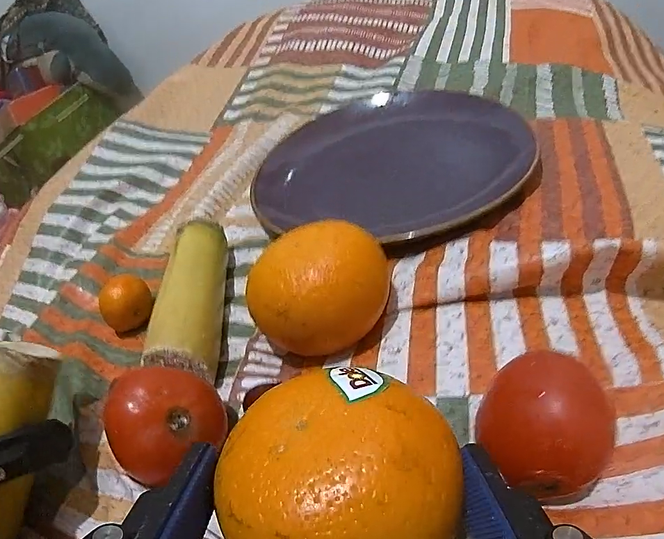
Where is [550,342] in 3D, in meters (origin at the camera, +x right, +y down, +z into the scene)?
(0.088, 0.027, 0.156)

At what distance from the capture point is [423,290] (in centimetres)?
18.8

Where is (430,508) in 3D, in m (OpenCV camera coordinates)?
(0.021, 0.051, 0.080)

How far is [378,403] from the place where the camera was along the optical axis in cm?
9.5

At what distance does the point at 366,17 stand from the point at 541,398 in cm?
53.7

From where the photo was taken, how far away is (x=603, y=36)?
1.291 ft

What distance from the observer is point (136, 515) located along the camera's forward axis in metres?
0.073

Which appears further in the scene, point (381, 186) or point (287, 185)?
point (287, 185)

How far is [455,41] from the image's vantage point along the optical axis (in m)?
0.434

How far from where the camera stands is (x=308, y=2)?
546mm

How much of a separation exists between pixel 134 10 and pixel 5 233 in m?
1.298

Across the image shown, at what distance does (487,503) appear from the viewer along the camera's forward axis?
0.078 metres

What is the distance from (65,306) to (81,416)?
4.58 inches

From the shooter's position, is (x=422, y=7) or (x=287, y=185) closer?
(x=287, y=185)

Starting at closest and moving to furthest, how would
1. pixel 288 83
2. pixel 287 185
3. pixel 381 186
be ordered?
1. pixel 381 186
2. pixel 287 185
3. pixel 288 83

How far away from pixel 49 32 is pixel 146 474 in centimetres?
165.9

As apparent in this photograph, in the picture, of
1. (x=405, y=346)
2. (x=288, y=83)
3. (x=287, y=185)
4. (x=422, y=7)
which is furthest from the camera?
(x=422, y=7)

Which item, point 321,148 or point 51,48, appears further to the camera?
point 51,48

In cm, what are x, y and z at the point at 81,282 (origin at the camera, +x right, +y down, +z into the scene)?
(-18.5, 0.3, 28.1)

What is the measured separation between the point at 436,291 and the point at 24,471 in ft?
0.616

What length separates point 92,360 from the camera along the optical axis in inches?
8.67

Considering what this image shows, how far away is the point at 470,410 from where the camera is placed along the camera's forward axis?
14.1 centimetres

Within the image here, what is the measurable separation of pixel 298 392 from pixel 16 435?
118mm
